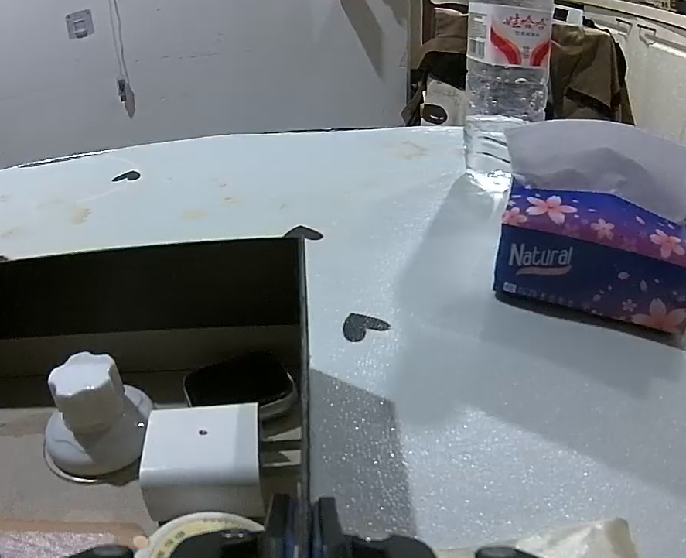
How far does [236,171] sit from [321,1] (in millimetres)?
709

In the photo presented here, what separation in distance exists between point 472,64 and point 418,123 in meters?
0.744

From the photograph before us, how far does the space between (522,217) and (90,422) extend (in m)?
0.228

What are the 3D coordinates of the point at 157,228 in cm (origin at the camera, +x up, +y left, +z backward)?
(3.9, 13.5, -40.7)

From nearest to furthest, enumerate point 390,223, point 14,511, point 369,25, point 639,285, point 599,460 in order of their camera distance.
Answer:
point 14,511 → point 599,460 → point 639,285 → point 390,223 → point 369,25

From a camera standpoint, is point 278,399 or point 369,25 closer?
point 278,399

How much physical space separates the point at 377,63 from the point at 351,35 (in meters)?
0.078

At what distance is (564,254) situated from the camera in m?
0.289

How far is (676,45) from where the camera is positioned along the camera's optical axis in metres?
1.624

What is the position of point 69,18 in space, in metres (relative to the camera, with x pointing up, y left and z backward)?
(0.549, 0.536, -0.991)

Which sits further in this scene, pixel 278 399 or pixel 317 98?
pixel 317 98

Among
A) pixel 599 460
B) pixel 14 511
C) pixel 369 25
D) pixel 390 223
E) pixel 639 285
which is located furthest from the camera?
pixel 369 25

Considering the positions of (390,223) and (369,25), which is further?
(369,25)

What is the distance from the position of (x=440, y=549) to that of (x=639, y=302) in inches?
7.14

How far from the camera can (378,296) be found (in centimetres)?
32.1

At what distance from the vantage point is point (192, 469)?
0.178 metres

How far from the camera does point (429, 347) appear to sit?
0.921ft

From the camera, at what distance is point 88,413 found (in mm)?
202

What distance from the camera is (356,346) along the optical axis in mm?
283

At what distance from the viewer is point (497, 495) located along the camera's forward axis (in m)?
0.201

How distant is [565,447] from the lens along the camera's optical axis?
222 mm

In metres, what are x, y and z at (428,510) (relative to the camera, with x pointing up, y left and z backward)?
(-0.083, -0.032, -0.196)

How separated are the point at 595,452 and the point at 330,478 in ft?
0.369
